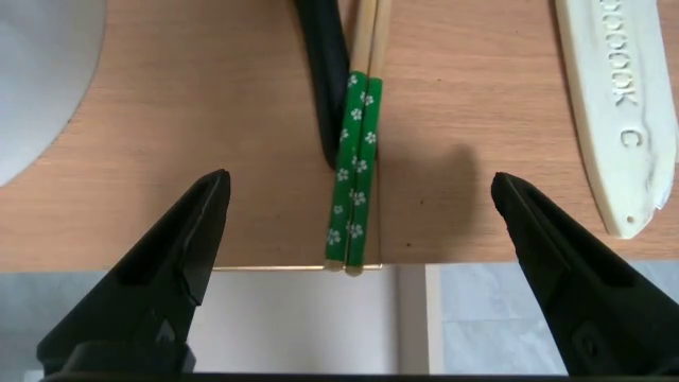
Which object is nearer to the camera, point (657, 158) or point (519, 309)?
point (657, 158)

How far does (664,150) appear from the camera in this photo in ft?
0.511

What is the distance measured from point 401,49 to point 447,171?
6.3 cm

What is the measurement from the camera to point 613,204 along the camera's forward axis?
0.485ft

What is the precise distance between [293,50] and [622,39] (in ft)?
0.508

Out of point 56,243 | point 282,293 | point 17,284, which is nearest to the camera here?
point 56,243

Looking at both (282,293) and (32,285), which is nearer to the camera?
(282,293)

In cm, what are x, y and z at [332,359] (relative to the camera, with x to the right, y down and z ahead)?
(-0.7, 25.3, 51.9)

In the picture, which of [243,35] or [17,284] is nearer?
[243,35]

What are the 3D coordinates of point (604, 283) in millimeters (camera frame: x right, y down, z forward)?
(63, 22, 81)

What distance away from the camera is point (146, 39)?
151mm

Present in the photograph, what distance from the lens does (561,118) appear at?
159 millimetres

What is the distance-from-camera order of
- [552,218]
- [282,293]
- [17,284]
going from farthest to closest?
[17,284] → [282,293] → [552,218]

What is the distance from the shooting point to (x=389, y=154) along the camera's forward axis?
0.503 feet

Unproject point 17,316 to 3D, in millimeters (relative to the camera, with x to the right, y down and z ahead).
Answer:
(-769, 300, 824)

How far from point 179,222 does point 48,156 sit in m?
0.090

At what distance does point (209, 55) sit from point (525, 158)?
15.0 centimetres

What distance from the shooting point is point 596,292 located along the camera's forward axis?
3.04 inches

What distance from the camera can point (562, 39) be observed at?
0.161 metres

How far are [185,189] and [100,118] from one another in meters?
0.048

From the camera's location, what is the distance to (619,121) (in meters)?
0.154

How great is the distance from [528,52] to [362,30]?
0.082 m

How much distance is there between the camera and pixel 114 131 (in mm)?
145
